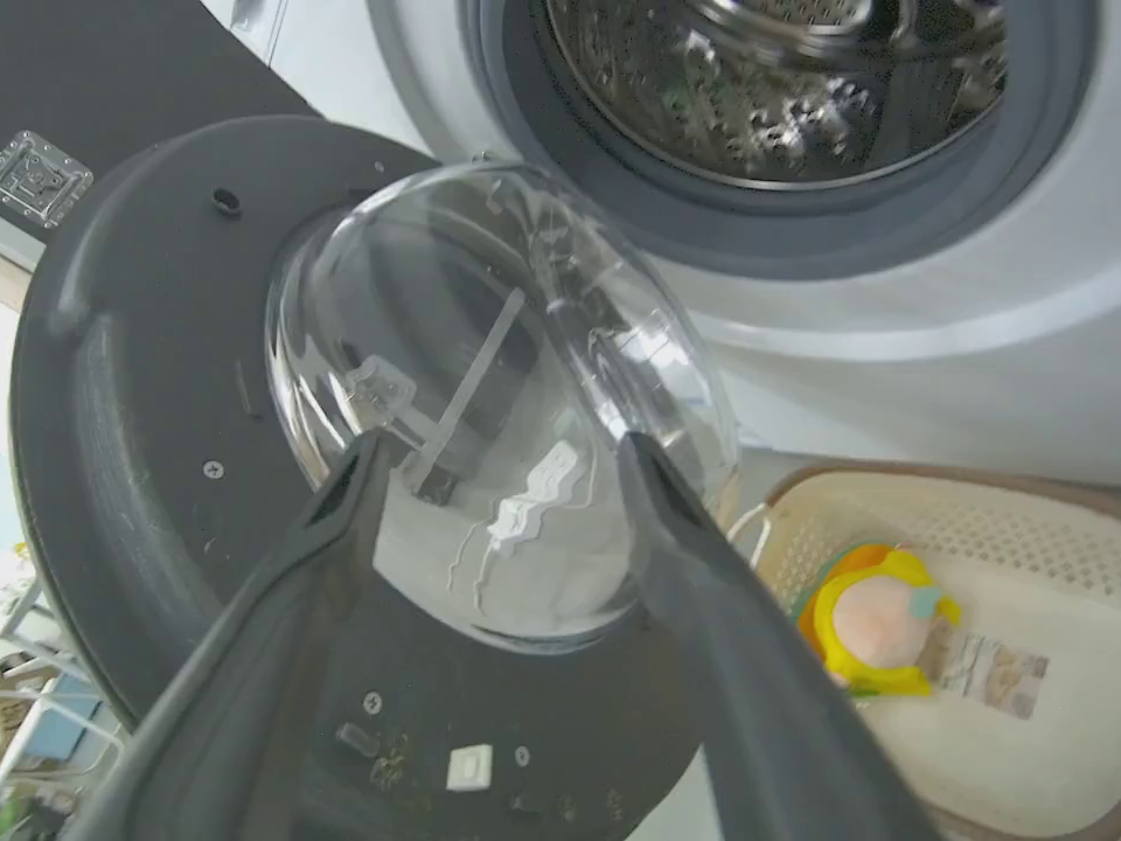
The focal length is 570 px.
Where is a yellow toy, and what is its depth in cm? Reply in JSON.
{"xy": [872, 609], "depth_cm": 44.0}
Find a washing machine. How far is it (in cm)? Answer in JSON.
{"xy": [930, 226], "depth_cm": 33.9}
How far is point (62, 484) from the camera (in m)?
0.189
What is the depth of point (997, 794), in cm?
41.4
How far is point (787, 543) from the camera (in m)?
0.558
